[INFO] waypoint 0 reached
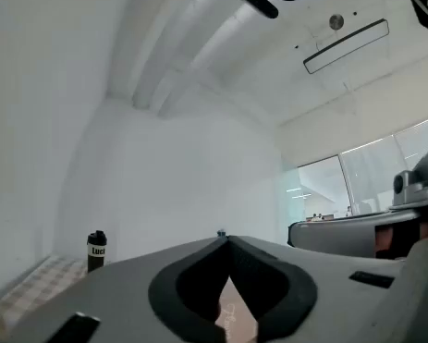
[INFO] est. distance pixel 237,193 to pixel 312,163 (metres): 1.94
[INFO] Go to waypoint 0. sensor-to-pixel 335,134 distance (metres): 1.95
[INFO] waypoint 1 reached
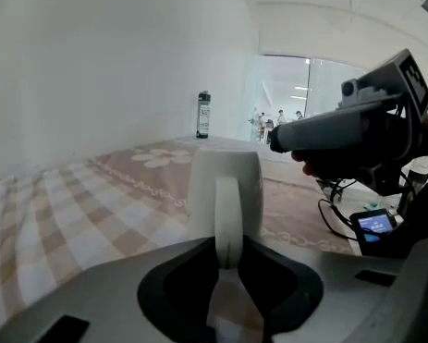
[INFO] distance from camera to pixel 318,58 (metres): 1.54
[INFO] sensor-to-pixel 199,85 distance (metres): 0.76
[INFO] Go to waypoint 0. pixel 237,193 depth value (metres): 1.44
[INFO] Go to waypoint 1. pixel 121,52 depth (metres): 0.33
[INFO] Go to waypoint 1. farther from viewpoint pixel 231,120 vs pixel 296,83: pixel 296,83
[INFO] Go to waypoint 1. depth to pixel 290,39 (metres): 1.56
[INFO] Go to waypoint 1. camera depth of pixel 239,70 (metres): 1.26
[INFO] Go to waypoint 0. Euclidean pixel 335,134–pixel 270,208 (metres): 1.90
